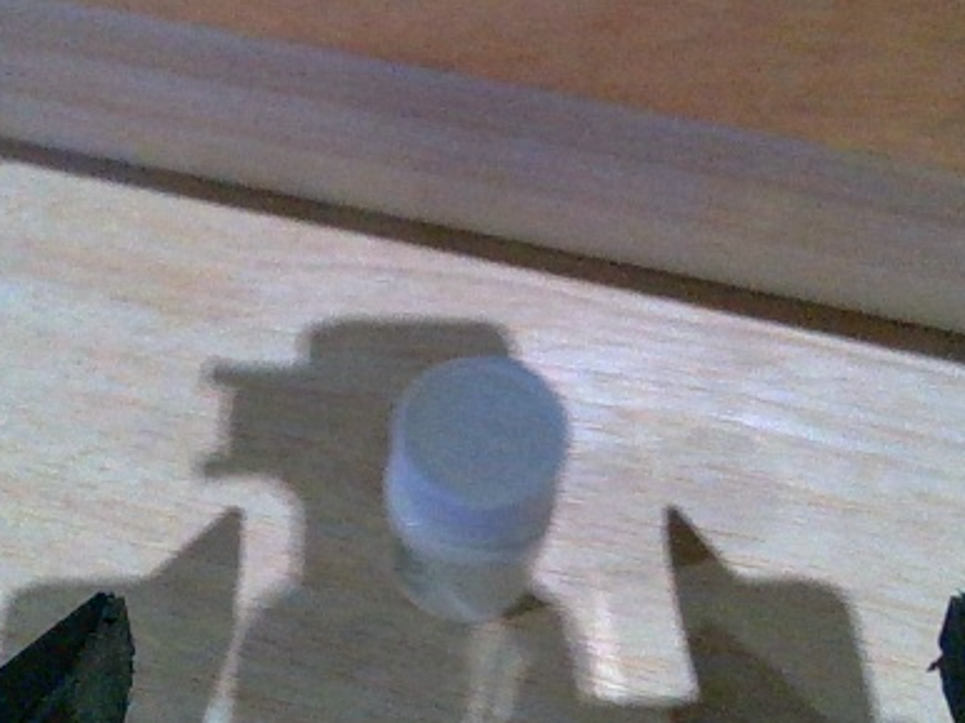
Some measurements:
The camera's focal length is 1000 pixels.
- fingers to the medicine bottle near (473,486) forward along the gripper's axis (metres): 0.038
